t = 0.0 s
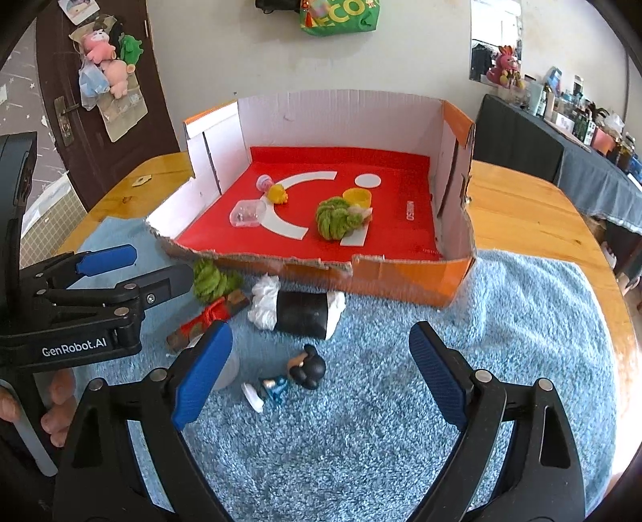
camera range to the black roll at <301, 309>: 15.8 centimeters.
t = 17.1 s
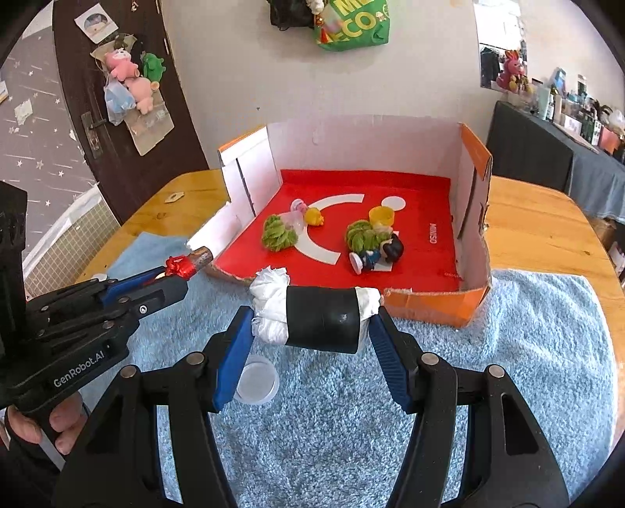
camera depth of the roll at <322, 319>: 10.6 centimeters.
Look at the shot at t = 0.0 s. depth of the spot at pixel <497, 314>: 15.4 centimeters.
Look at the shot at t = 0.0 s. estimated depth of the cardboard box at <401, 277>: 14.2 centimeters.
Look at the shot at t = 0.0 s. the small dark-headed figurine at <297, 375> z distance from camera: 12.9 centimeters.
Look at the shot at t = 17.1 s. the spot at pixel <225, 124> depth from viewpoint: 134.4 centimeters.
